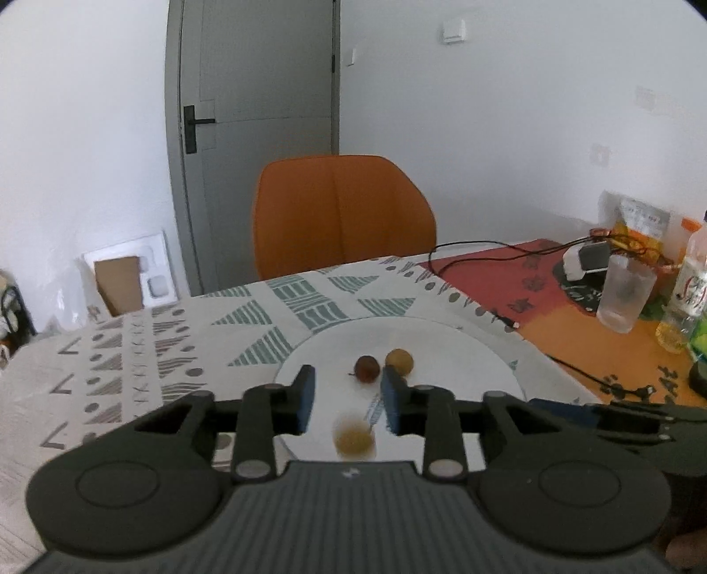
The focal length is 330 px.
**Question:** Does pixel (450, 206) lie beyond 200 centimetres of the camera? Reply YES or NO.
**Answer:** NO

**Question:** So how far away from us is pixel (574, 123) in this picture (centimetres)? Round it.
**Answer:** ~59 centimetres

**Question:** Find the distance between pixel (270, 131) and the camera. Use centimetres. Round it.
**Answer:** ~143 centimetres

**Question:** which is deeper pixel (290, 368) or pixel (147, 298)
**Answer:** pixel (147, 298)

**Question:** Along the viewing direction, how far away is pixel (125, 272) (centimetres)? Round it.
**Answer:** ~130 centimetres

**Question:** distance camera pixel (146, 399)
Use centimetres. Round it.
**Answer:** ~26 centimetres

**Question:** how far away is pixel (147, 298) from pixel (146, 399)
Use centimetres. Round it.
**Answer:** ~143 centimetres

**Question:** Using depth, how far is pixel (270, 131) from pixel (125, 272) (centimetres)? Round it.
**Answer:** ~98 centimetres

